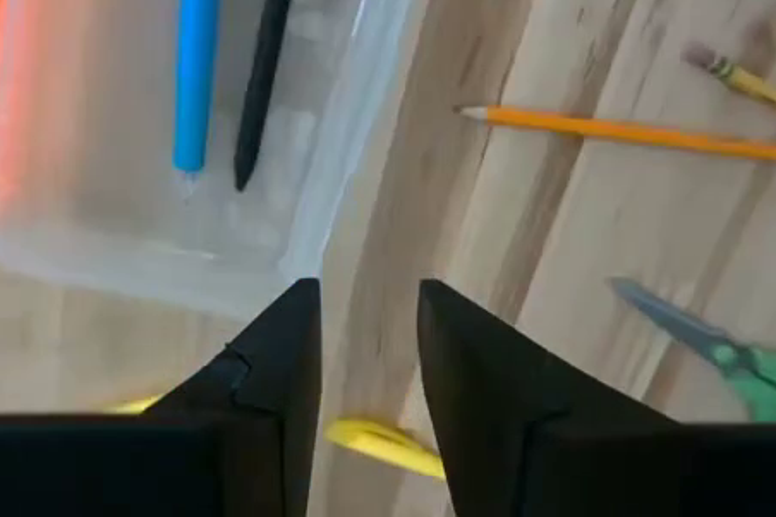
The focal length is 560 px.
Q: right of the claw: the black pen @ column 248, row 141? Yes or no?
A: no
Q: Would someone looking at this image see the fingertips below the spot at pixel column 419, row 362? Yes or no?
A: no
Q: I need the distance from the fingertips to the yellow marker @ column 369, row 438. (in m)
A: 0.207
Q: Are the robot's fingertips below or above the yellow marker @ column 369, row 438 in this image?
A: above
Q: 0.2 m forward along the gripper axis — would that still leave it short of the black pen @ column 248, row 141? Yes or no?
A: no
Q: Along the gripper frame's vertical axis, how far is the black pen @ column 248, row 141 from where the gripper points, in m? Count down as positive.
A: -0.003
